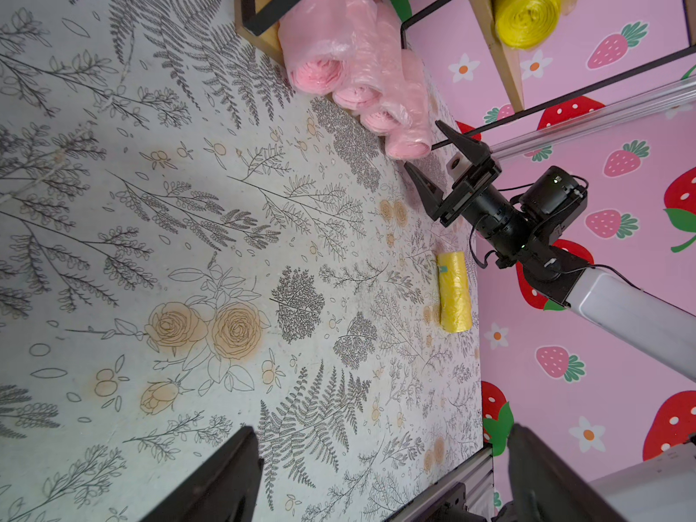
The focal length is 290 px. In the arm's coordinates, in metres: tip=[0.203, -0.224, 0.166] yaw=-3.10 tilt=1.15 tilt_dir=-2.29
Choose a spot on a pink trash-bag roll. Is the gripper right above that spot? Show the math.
Pink trash-bag roll: at (313, 31)
Where the gripper would land: (175, 399)
Gap right in the picture ≈ 0.030 m
Gap up in the picture ≈ 0.257 m
Picture right, in the arm's axes = (cos(yaw), sin(yaw)) = (cos(-3.10), sin(-3.10)) = (-0.999, -0.042)
Picture up, in the arm's axes = (-sin(yaw), cos(yaw)) = (0.042, -0.999)
Move = gap right × picture right + gap up × picture up = 0.030 × (-0.999, -0.042) + 0.257 × (0.042, -0.999) = (-0.019, -0.258) m
Target = tip + move = (0.203, -0.224) + (-0.019, -0.258) = (0.184, -0.482) m
Length of the move = √((-0.019)² + (-0.258)²) = 0.259 m
Lined up (within 0.02 m)? 0.259 ≥ 0.02, so no
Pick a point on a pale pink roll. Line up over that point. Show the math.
Pale pink roll: at (357, 93)
Where the gripper would land: (175, 399)
Gap right in the picture ≈ 0.103 m
Gap up in the picture ≈ 0.270 m
Picture right, in the arm's axes = (cos(yaw), sin(yaw)) = (cos(-3.10), sin(-3.10)) = (-0.999, -0.042)
Picture up, in the arm's axes = (-sin(yaw), cos(yaw)) = (0.042, -0.999)
Move = gap right × picture right + gap up × picture up = 0.103 × (-0.999, -0.042) + 0.270 × (0.042, -0.999) = (-0.092, -0.274) m
Target = tip + move = (0.203, -0.224) + (-0.092, -0.274) = (0.111, -0.498) m
Length of the move = √((-0.092)² + (-0.274)²) = 0.289 m
Lined up already (within 0.02 m)? 0.289 ≥ 0.02, so no
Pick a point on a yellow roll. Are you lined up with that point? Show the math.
Yellow roll: at (456, 299)
Where the gripper would land: (175, 399)
Gap right in the picture ≈ 0.391 m
Gap up in the picture ≈ 0.107 m
Picture right, in the arm's axes = (cos(yaw), sin(yaw)) = (cos(-3.10), sin(-3.10)) = (-0.999, -0.042)
Picture up, in the arm's axes = (-sin(yaw), cos(yaw)) = (0.042, -0.999)
Move = gap right × picture right + gap up × picture up = 0.391 × (-0.999, -0.042) + 0.107 × (0.042, -0.999) = (-0.386, -0.123) m
Target = tip + move = (0.203, -0.224) + (-0.386, -0.123) = (-0.183, -0.347) m
Length of the move = √((-0.386)² + (-0.123)²) = 0.405 m
Lined up (within 0.02 m)? 0.405 ≥ 0.02, so no
